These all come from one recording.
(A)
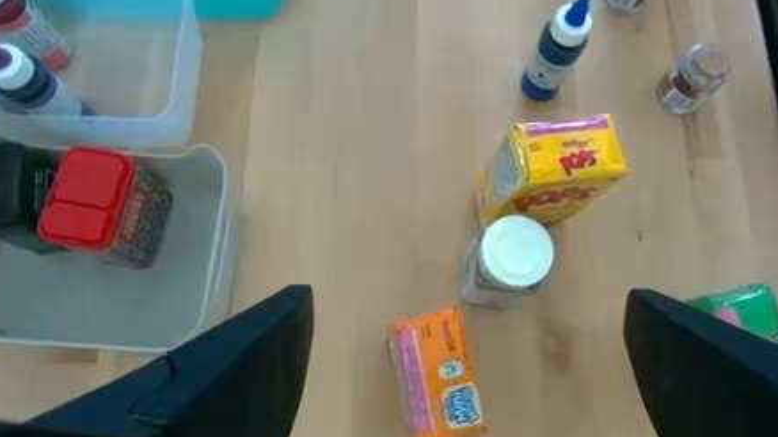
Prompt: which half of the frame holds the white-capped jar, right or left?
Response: right

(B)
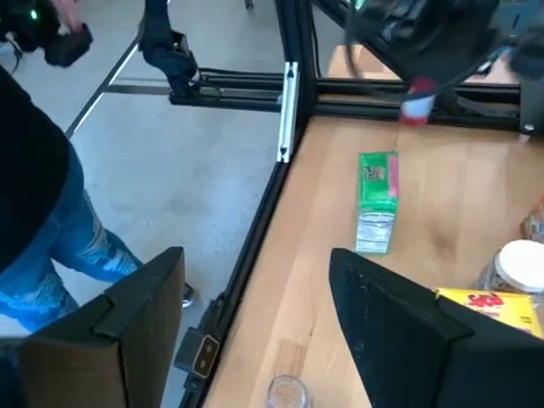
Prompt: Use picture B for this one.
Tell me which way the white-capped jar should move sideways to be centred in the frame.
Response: left

